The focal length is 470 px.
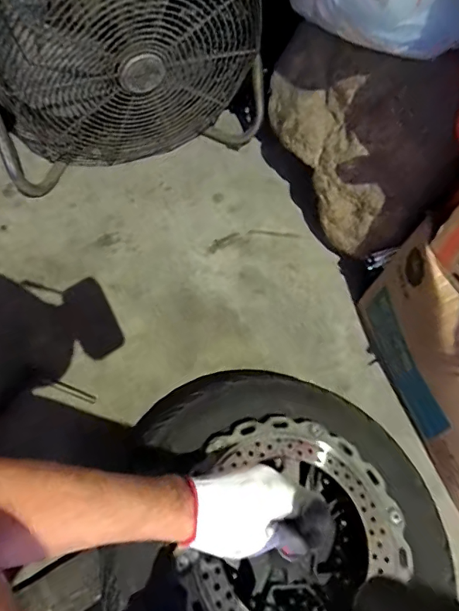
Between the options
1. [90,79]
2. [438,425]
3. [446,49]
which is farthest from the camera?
[90,79]

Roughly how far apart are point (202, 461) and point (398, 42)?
566 millimetres

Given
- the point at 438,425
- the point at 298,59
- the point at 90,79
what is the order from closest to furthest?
the point at 438,425, the point at 90,79, the point at 298,59

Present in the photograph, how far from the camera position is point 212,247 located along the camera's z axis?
2.812 feet

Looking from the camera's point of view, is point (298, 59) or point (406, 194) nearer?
point (406, 194)

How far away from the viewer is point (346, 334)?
0.79 metres

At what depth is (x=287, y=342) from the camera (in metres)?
0.77

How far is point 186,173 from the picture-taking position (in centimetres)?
93.3

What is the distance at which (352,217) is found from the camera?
782 mm

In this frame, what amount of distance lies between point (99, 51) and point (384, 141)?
1.475 feet

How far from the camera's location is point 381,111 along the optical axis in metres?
0.69

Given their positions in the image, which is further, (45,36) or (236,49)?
(236,49)

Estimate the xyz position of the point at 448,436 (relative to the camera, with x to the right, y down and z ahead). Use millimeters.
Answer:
(284, 169, 637)

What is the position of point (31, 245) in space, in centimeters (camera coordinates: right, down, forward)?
(-34.9, -10.5, 80.4)

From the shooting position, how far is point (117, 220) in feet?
2.81

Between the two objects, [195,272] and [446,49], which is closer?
[446,49]

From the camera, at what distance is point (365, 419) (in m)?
0.63

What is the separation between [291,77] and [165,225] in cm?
35.8

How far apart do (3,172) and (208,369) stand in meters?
0.56

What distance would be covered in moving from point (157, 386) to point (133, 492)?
0.31m

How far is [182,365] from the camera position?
0.73m

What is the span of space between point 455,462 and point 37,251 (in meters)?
0.71

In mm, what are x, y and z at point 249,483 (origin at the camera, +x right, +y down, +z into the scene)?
(17, 165, 451)
